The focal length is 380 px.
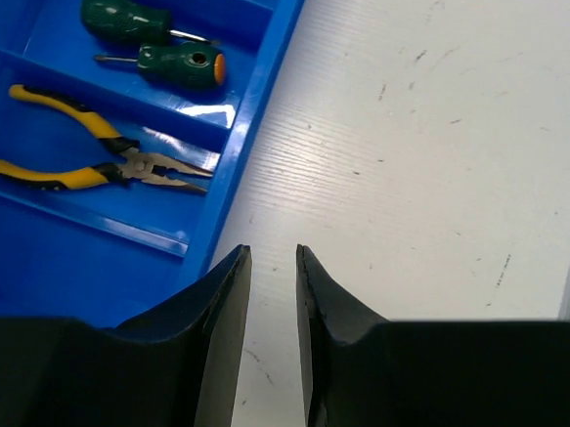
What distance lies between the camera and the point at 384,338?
0.116 feet

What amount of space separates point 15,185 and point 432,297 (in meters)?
0.321

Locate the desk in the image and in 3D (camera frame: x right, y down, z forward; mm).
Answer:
(416,167), at (103, -36, 299)

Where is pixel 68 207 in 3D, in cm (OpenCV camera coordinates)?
(-15.9, -0.4, 28.1)

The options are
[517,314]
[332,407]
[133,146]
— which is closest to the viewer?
[332,407]

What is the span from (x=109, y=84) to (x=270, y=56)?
145mm

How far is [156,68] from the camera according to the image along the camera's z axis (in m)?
0.263

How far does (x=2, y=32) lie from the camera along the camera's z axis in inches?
10.08

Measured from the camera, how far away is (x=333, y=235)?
0.294m

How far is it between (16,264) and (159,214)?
11.0 cm

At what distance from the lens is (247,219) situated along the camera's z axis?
0.291 m

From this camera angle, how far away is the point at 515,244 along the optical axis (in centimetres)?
30.0

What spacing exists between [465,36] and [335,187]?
0.536ft

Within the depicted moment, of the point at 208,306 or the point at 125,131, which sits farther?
the point at 125,131

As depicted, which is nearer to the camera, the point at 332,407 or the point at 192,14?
the point at 332,407

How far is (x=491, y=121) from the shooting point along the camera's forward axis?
303mm

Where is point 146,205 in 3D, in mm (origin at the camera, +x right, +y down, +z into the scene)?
(-103, -6, 285)

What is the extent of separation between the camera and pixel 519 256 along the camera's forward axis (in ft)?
0.984
